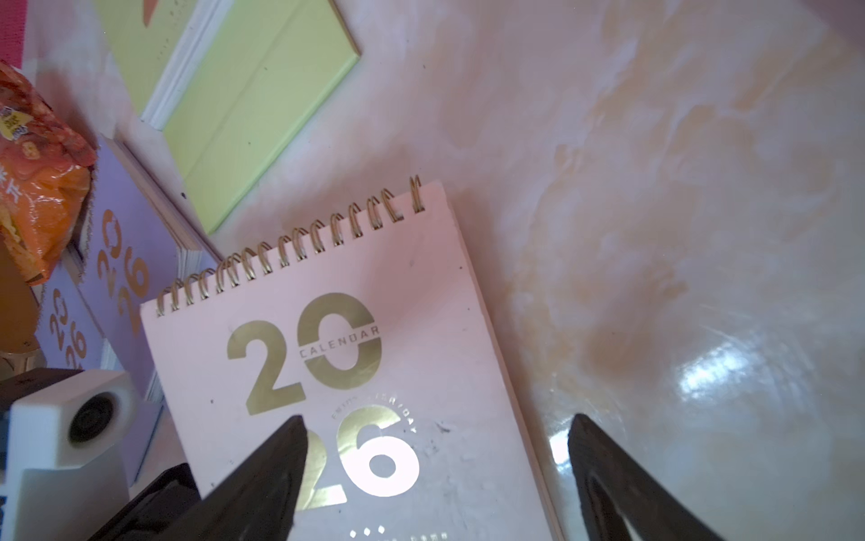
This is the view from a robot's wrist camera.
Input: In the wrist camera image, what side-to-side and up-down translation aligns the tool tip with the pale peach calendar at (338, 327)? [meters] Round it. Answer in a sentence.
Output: Correction is 0.04 m to the left and 0.01 m up.
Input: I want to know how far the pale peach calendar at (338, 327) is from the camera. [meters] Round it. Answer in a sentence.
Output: Its depth is about 0.12 m.
